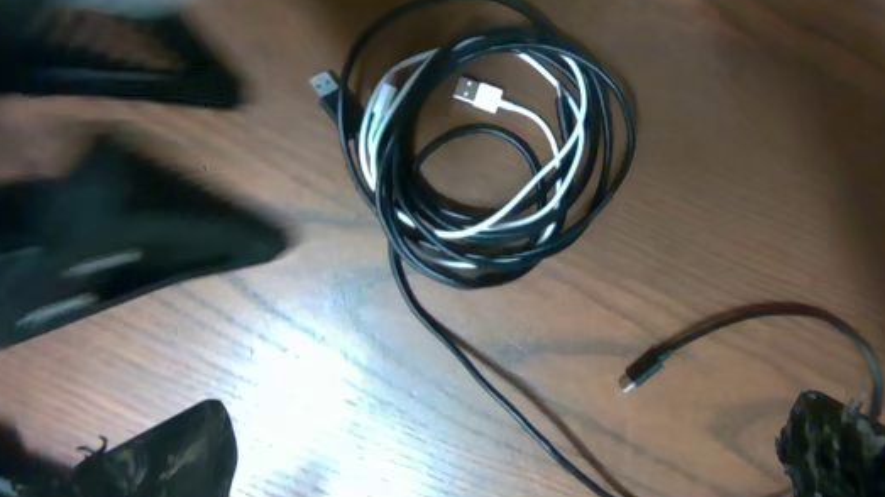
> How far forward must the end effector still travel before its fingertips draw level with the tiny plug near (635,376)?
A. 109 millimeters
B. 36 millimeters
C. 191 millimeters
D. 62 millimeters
C. 191 millimeters
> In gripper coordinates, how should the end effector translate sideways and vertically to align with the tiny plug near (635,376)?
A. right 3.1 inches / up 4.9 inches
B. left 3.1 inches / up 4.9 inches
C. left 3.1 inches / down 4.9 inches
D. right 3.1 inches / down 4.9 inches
D. right 3.1 inches / down 4.9 inches
